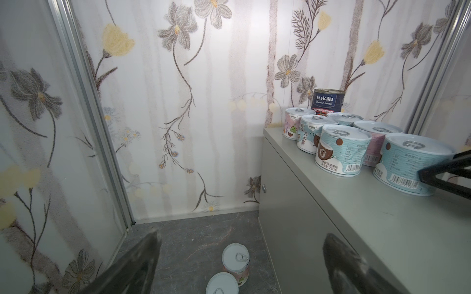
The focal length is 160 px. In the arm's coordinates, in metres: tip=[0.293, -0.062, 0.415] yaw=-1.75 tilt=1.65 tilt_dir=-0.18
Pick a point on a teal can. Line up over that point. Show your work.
Teal can: at (409, 152)
Going straight down, the gripper lands: below the image
Gap right in the image ≈ 0.236 m
Gap up in the image ≈ 0.134 m
Image right, in the arm's axes = (cos(yaw), sin(yaw)) = (cos(-1.75), sin(-1.75)) = (-0.178, -0.984)
Image up, in the arm's axes = (-sin(yaw), cos(yaw)) = (0.984, -0.178)
Move = gap right · image right + gap up · image up = 0.236 · (-0.178, -0.984) + 0.134 · (0.984, -0.178) = (0.090, -0.256) m
Goal = tip + move = (0.293, -0.062) + (0.090, -0.256) = (0.383, -0.318) m
Distance to move = √(0.090² + (-0.256)²) = 0.271 m
Lined up before the move (within 0.02 m)? 0.271 ≥ 0.02, so no
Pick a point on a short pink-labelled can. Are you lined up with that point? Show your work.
Short pink-labelled can: at (236, 257)
Going straight down, the gripper lands: below the image
Gap right in the image ≈ 0.003 m
Gap up in the image ≈ 0.237 m
Image right, in the arm's axes = (cos(yaw), sin(yaw)) = (cos(-1.75), sin(-1.75)) = (-0.178, -0.984)
Image up, in the arm's axes = (-sin(yaw), cos(yaw)) = (0.984, -0.178)
Move = gap right · image right + gap up · image up = 0.003 · (-0.178, -0.984) + 0.237 · (0.984, -0.178) = (0.233, -0.045) m
Goal = tip + move = (0.293, -0.062) + (0.233, -0.045) = (0.526, -0.107) m
Distance to move = √(0.233² + (-0.045)²) = 0.237 m
Lined up (within 0.02 m)? 0.237 ≥ 0.02, so no
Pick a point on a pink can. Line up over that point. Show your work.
Pink can: at (378, 129)
Going straight down, the gripper lands: below the image
Gap right in the image ≈ 0.258 m
Gap up in the image ≈ 0.219 m
Image right, in the arm's axes = (cos(yaw), sin(yaw)) = (cos(-1.75), sin(-1.75)) = (-0.178, -0.984)
Image up, in the arm's axes = (-sin(yaw), cos(yaw)) = (0.984, -0.178)
Move = gap right · image right + gap up · image up = 0.258 · (-0.178, -0.984) + 0.219 · (0.984, -0.178) = (0.170, -0.293) m
Goal = tip + move = (0.293, -0.062) + (0.170, -0.293) = (0.463, -0.355) m
Distance to move = √(0.170² + (-0.293)²) = 0.339 m
Lined up before the move (within 0.02 m)? 0.339 ≥ 0.02, so no
